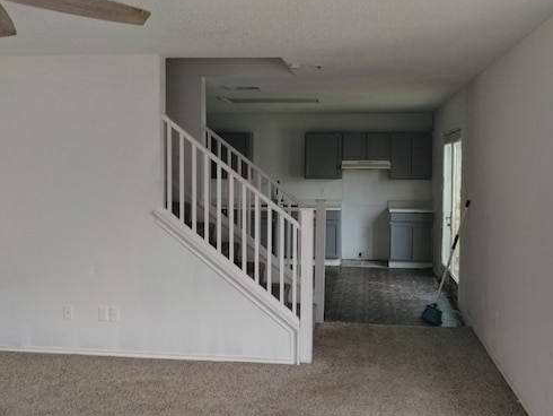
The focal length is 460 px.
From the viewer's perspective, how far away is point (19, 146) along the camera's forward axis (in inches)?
152

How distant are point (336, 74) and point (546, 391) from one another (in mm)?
2998

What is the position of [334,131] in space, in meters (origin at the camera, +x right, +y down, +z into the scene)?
(0.95, -1.24, 7.35)

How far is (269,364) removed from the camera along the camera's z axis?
361cm

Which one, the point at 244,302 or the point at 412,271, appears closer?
the point at 244,302

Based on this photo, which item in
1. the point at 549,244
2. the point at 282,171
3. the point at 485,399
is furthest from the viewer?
the point at 282,171

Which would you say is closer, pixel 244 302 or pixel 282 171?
pixel 244 302

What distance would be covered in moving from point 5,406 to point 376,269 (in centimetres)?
502

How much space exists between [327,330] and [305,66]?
7.82ft

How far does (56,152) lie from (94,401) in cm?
195

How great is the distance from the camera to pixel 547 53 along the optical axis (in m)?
2.44

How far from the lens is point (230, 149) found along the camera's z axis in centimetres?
487

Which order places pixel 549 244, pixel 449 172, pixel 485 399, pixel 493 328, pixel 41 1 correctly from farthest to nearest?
1. pixel 449 172
2. pixel 493 328
3. pixel 485 399
4. pixel 549 244
5. pixel 41 1

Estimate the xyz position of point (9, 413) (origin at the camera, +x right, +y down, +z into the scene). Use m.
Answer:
(-1.62, 1.25, 2.99)

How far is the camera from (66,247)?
3889 millimetres

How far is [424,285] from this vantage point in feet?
19.6

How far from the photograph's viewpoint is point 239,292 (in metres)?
3.67

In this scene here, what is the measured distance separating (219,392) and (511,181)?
247cm

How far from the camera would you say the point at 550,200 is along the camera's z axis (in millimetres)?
2439

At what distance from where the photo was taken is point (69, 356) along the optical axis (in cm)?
385

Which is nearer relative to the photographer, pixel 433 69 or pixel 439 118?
pixel 433 69

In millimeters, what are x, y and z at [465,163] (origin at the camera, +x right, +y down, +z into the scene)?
(1972, -465, 4636)

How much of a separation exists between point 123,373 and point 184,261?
0.90 metres
